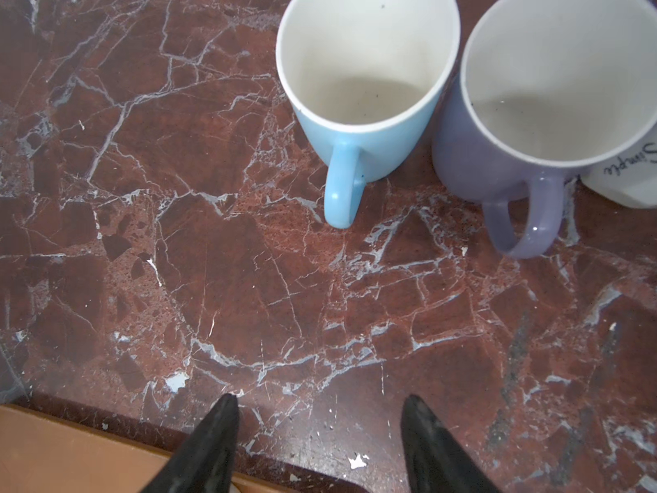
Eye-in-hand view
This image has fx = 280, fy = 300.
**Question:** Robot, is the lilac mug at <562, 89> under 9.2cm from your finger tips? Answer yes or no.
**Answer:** no

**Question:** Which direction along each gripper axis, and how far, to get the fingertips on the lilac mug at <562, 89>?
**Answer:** 15.5cm right / 9.3cm up / 13.1cm forward

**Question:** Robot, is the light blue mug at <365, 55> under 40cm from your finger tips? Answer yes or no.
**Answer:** yes

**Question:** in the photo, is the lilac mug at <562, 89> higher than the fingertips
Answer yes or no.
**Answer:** yes

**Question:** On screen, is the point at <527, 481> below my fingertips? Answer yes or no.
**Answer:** yes

